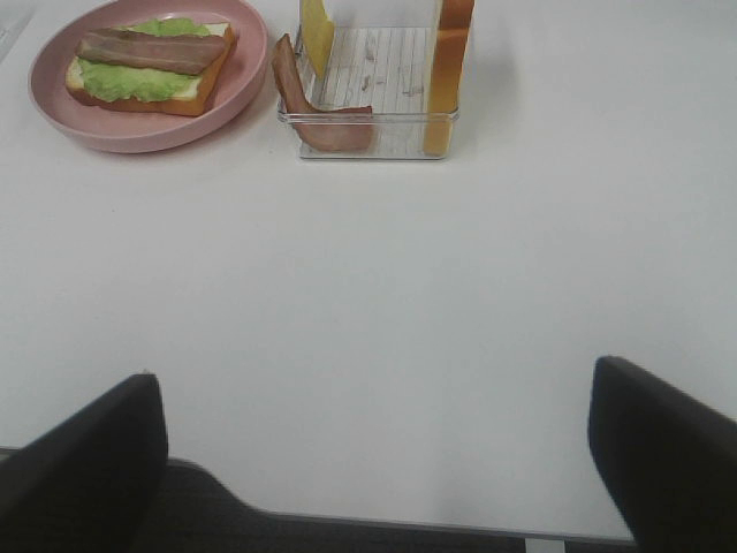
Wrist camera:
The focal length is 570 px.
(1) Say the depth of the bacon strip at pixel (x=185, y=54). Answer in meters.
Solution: 0.495 meters
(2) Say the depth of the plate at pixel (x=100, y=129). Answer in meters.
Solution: 0.477 meters
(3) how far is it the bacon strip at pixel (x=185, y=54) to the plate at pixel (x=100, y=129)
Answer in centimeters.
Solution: 9.5 centimeters
